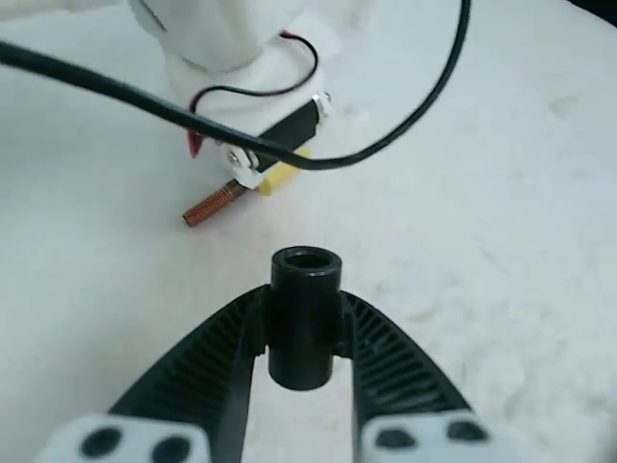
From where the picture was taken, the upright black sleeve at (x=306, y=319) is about 12cm away.
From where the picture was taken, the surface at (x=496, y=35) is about 32cm away.
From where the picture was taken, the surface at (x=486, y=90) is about 30cm away.
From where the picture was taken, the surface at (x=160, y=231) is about 24cm away.
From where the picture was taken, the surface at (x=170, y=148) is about 26cm away.
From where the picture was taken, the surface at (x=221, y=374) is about 10cm away.
